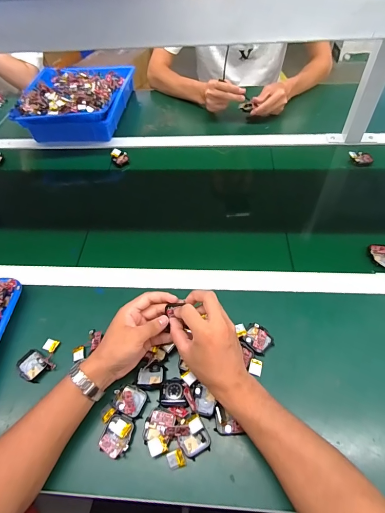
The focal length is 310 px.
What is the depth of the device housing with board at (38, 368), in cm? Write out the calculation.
Opposite edges: (21, 377), (48, 356)
True size ~ 5.3 cm
Apparent size = sqrt((48 - 21)**2 + (377 - 356)**2) = 34 px
Depth = focal length * true size / apparent size = 310 * 5.3 / 34 = 48.3 cm
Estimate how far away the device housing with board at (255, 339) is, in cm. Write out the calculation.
Opposite edges: (247, 327), (269, 348)
True size ~ 4.8 cm
Apparent size = sqrt((269 - 247)**2 + (348 - 327)**2) = 30 px
Depth = focal length * true size / apparent size = 310 * 4.8 / 30 = 49.6 cm
